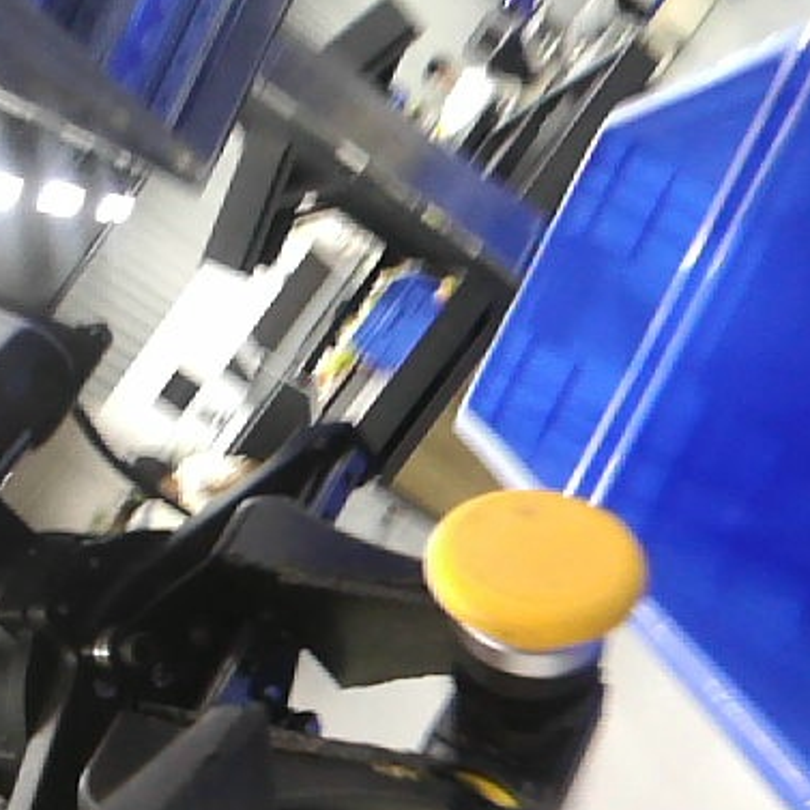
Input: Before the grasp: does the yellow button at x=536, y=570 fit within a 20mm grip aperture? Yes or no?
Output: no
